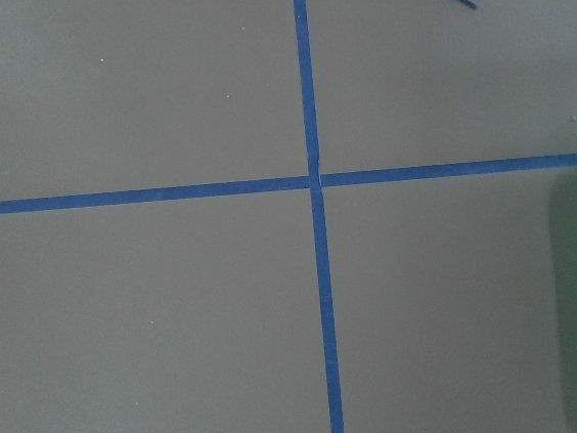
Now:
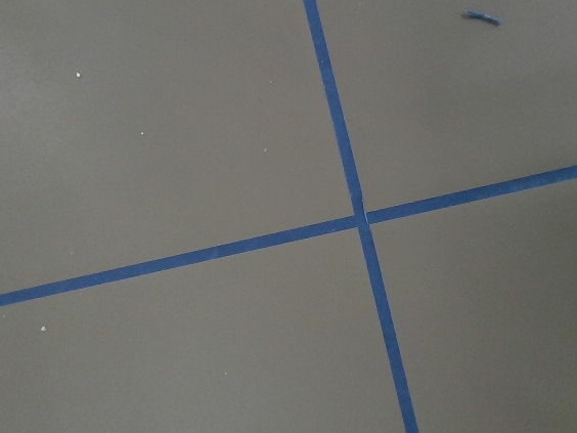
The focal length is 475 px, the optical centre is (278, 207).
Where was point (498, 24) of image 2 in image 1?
[476, 7]
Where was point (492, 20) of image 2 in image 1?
[470, 3]
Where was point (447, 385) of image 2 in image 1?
[377, 360]
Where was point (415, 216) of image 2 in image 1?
[369, 185]
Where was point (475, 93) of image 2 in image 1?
[443, 72]
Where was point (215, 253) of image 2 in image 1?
[159, 194]
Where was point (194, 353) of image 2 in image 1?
[122, 296]
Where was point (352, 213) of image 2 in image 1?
[306, 173]
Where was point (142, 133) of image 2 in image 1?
[102, 60]
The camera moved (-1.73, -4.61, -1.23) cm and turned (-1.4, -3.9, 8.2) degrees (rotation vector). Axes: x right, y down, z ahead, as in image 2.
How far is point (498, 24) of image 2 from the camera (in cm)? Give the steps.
Match in image 1: (476, 7)
Lens distortion: small
Without the rotation = (476, 7) rotated by (1.4, 3.9, -8.2) degrees = (484, -43)
Parallax in y = -43 - 24 = -67 px
Pixels from centre = -43 - 207 = -250 px
Depth = (focal length · move down - pixels from centre · move ahead) / parallax = (475 · (-4.61) - (-250) · (-1.23)) / (-67) = (-2189.75 - 307.5) / (-67) = -2497.25 / (-67) = 37.3 cm
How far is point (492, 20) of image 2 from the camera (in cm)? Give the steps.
Match in image 1: (470, 3)
Lens distortion: small
Without the rotation = (470, 3) rotated by (1.4, 3.9, -8.2) degrees = (478, -46)
Parallax in y = -46 - 20 = -66 px
Pixels from centre = -46 - 207 = -253 px
Depth = (focal length · move down - pixels from centre · move ahead) / parallax = (475 · (-4.61) - (-253) · (-1.23)) / (-66) = (-2189.75 - 311.19) / (-66) = -2500.94 / (-66) = 37.9 cm
